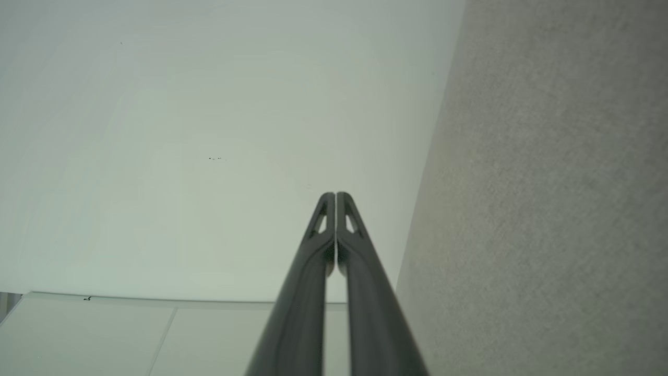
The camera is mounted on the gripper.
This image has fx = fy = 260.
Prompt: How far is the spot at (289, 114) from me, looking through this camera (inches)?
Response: Somewhere near 23.6 inches.

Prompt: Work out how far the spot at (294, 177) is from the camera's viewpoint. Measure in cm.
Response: About 67.2 centimetres.

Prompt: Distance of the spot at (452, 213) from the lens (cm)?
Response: The camera is 30.1 centimetres from the spot at (452, 213).

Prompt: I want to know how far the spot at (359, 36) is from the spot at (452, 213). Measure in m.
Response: Estimated: 0.401 metres.

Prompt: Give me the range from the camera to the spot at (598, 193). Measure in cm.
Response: 13.3 centimetres.

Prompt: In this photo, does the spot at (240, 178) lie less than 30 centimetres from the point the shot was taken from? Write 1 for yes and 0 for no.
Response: 0

